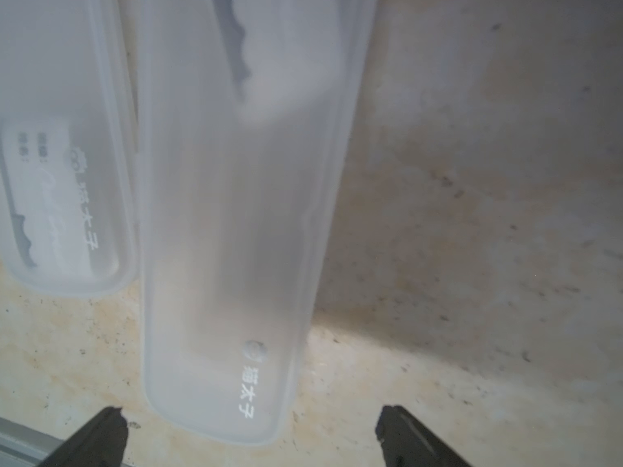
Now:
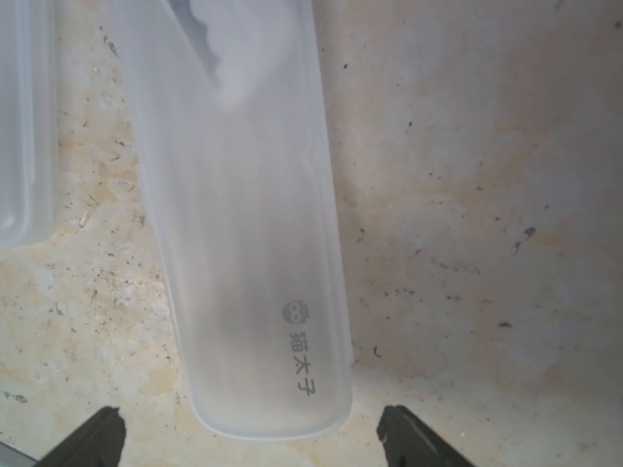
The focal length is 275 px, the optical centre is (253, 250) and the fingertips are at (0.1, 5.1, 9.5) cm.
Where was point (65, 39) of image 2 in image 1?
[134, 54]
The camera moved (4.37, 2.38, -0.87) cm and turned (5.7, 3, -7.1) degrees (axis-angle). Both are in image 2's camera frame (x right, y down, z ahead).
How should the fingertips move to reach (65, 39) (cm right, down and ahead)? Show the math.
Same point in image 1: (134, 54)
Lens distortion: small
With the camera's turn undone = (134, 54) rotated by (-5.7, -3, 7.1) degrees = (148, 76)
Parallax in x = 148 − 65 = 83 px
Pixels from centre = 148 − 253 = -105 px
Depth = (focal length × move right − pixels from centre × move ahead) ÷ parallax = (275 × 4.37 − (-105) × (-0.87)) ÷ 83 = (1201.75 − 91.35) ÷ 83 = 1110.4 ÷ 83 = 13.4 cm
Right of the camera ≈ -9.2 cm
Down from the camera ≈ -9.6 cm
Offset = (right, down, depth) − fingertips = (-9.2, -9.6, 13.4) − (0.1, 5.1, 9.5) = (-9.3, -14.7, 3.9) cm
Between the fingers? no
